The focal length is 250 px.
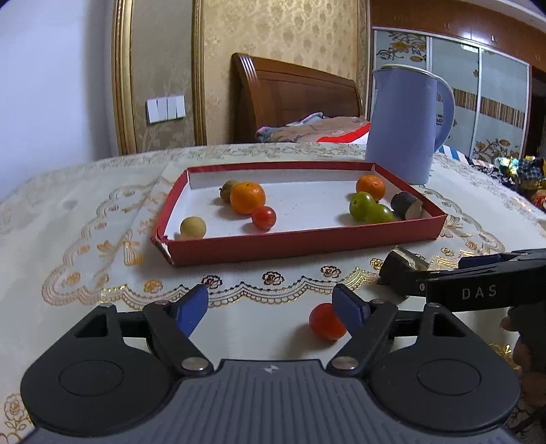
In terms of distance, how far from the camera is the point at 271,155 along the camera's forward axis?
0.565m

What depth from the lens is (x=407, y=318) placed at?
0.280 ft

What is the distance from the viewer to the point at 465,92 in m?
2.351

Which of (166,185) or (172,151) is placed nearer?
(166,185)

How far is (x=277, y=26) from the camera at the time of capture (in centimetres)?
126.7

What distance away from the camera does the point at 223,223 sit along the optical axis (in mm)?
301

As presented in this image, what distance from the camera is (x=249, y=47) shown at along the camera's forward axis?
1168mm

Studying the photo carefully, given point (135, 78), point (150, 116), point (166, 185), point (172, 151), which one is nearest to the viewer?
point (166, 185)

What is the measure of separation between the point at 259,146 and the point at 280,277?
0.497 m

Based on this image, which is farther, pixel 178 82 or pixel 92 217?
pixel 178 82

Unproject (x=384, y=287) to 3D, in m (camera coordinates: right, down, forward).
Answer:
(0.104, 0.055, 0.213)

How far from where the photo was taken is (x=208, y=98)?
1083 mm

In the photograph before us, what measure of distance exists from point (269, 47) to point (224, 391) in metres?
1.683

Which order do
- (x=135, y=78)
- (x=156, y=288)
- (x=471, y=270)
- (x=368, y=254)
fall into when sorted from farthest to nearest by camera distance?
(x=135, y=78) > (x=368, y=254) > (x=156, y=288) > (x=471, y=270)

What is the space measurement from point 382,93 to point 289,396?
53.7cm

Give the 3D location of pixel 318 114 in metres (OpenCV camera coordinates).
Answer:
(0.344, -0.799, 1.679)

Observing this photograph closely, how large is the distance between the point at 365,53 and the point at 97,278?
3413 mm

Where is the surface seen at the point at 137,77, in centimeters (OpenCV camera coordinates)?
(-48.9, -54.8, 72.6)

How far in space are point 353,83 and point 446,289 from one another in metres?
2.841

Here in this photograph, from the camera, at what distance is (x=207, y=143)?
1179mm

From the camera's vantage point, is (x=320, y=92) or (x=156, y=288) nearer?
(x=156, y=288)

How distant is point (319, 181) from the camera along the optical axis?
16.45 inches

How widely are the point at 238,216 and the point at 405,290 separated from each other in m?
0.210
